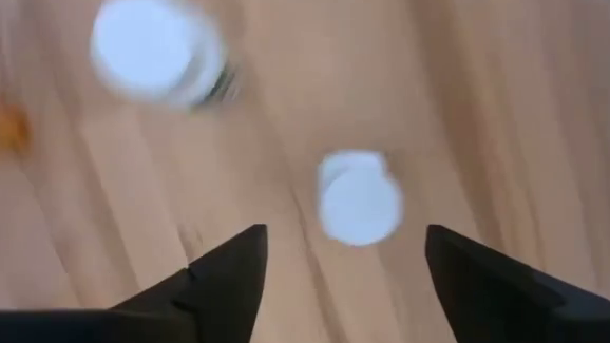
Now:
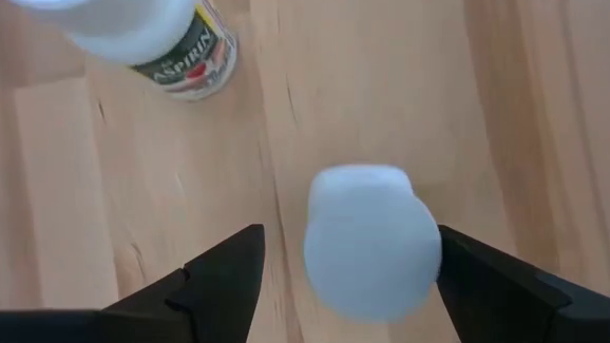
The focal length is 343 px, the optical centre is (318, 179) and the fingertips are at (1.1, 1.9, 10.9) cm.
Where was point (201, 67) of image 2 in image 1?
[223, 91]
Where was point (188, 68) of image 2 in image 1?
[216, 95]
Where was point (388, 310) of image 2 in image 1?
[372, 237]
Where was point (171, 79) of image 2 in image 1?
[205, 104]
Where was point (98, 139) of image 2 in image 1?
[149, 152]
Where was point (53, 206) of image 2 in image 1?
[126, 204]
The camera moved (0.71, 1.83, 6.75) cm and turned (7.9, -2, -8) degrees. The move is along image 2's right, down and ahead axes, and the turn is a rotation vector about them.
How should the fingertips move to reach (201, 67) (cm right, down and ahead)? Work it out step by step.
Match in image 1: (223, 91)
Lens distortion: small
Corrected for the turn = (223, 91) rotated by (-7.9, 2, 8) degrees = (248, 129)
Parallax in y = 129 − 67 = 62 px
Pixels from centre = 129 − 179 = -50 px
Depth = (focal length × move down − pixels from centre × move ahead) / parallax = (343 × 1.83 − (-50) × 6.75) / 62 = (627.69 − (-337.5)) / 62 = 965.19 / 62 = 15.6 cm
Right of the camera = (x − centre x) × depth / focal length = (201 − 318) × 15.6 / 343 = -5.3 cm
Down from the camera = (y − centre y) × depth / focal length = (67 − 179) × 15.6 / 343 = -5.1 cm
From the fingertips = (right, down, depth) − fingertips = (-5.3, -5.1, 15.6) − (1.1, 1.9, 10.9) = (-6.4, -7.0, 4.7) cm
Is that point where the fingertips would close? no
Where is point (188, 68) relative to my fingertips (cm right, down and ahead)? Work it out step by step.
Match in image 1: (216, 95)
Lens distortion: small
Corrected for the turn = (216, 95) rotated by (-7.9, 2, 8) degrees = (240, 132)
Parallax in y = 132 − 68 = 64 px
Pixels from centre = 132 − 179 = -47 px
Depth = (focal length × move down − pixels from centre × move ahead) / parallax = (343 × 1.83 − (-47) × 6.75) / 64 = (627.69 − (-317.25)) / 64 = 944.94 / 64 = 14.8 cm
Right of the camera = (x − centre x) × depth / focal length = (188 − 318) × 14.8 / 343 = -5.6 cm
Down from the camera = (y − centre y) × depth / focal length = (68 − 179) × 14.8 / 343 = -4.8 cm
From the fingertips = (right, down, depth) − fingertips = (-5.6, -4.8, 14.8) − (1.1, 1.9, 10.9) = (-6.7, -6.7, 3.9) cm
Is that point where the fingertips would close? no
